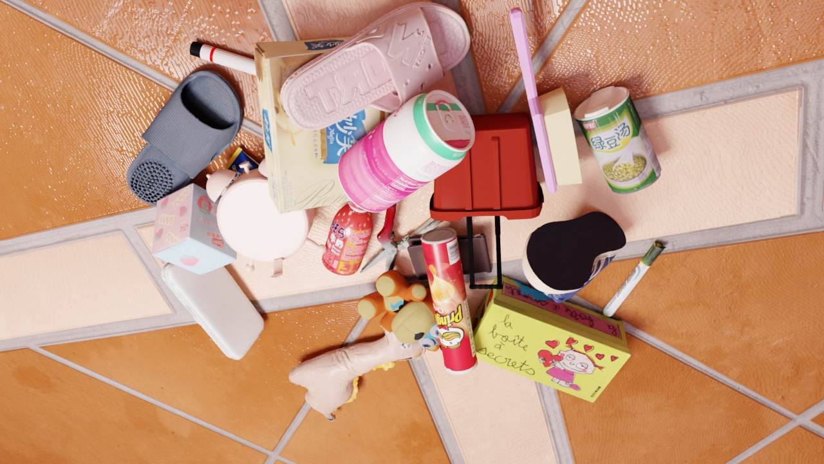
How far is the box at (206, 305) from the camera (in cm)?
97.3
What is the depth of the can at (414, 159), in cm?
69.0
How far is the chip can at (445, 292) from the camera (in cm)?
85.3
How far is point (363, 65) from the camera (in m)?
0.643
